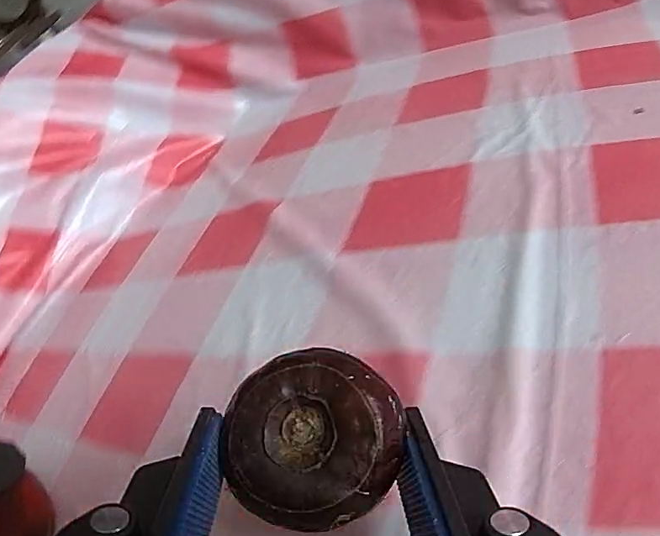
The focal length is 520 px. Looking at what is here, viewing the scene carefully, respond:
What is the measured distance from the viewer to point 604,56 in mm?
261

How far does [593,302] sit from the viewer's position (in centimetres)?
15.4

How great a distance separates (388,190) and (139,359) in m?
0.15

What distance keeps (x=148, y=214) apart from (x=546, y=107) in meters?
0.30

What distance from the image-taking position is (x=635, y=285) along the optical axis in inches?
5.92

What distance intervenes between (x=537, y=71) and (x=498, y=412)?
22.3cm

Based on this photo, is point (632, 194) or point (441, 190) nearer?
point (632, 194)

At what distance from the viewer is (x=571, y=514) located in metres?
0.11

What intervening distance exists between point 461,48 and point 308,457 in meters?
0.34

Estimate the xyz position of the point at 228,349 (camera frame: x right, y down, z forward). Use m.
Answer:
(-0.045, 0.036, 0.224)

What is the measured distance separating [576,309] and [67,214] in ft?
1.20

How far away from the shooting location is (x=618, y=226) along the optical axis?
17.1 cm

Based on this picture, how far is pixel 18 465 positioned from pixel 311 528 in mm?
127

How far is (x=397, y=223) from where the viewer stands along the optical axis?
0.23 metres

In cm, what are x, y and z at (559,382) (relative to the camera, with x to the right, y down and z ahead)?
(6.8, 3.3, 14.1)

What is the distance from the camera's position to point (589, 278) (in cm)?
16.2

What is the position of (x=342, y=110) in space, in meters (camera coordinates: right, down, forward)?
(0.010, -0.114, 0.363)

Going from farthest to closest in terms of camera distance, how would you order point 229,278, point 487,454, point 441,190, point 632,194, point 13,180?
point 13,180 → point 229,278 → point 441,190 → point 632,194 → point 487,454

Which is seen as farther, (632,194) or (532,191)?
(532,191)

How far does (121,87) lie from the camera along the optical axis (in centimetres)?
42.5

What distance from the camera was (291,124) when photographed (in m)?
0.39

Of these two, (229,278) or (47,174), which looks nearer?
(229,278)

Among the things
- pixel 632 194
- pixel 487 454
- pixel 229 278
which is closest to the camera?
pixel 487 454
